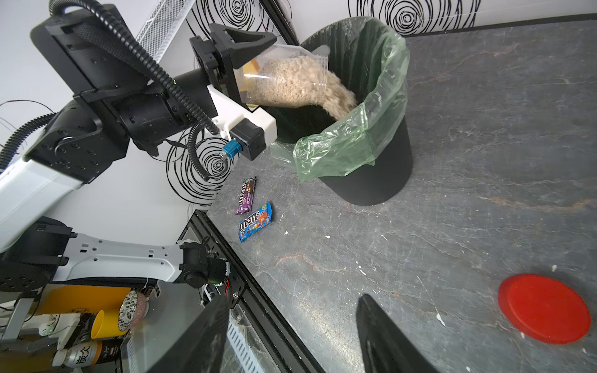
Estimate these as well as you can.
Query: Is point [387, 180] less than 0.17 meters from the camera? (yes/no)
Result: no
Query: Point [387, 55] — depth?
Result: It's about 22.7 centimeters away.
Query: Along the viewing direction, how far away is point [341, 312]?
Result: Close to 39.0 centimeters.
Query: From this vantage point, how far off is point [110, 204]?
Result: 63.5 centimeters or so.
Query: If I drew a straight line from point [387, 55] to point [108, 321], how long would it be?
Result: 106.7 centimeters
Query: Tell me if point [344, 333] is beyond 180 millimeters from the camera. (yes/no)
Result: yes
